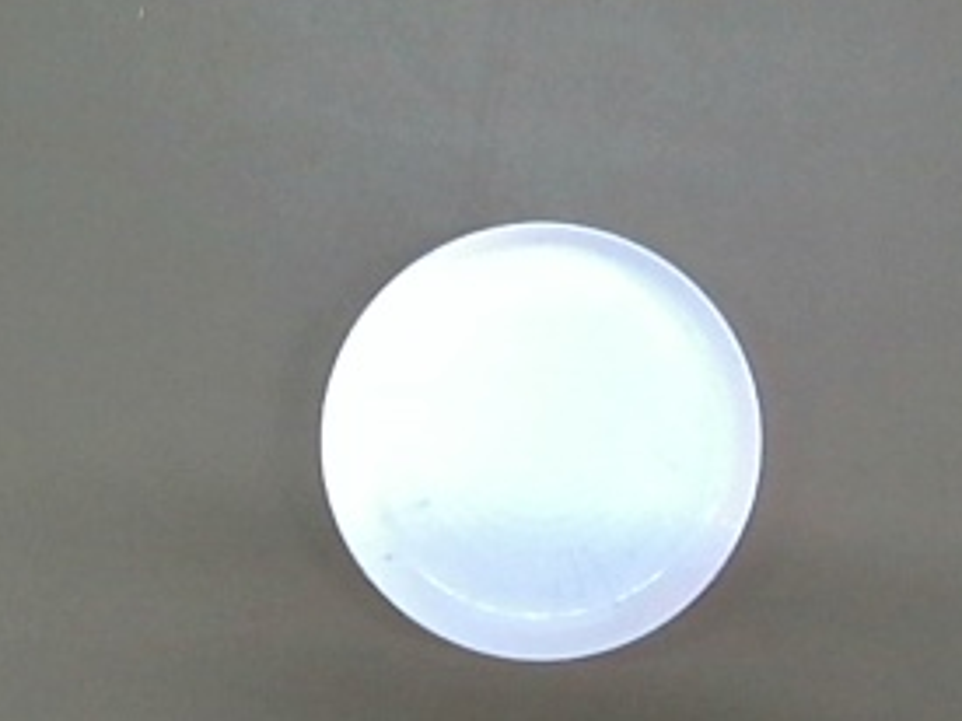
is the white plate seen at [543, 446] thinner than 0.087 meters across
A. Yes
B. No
B
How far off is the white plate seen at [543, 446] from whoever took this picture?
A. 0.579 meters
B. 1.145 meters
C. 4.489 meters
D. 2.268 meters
A
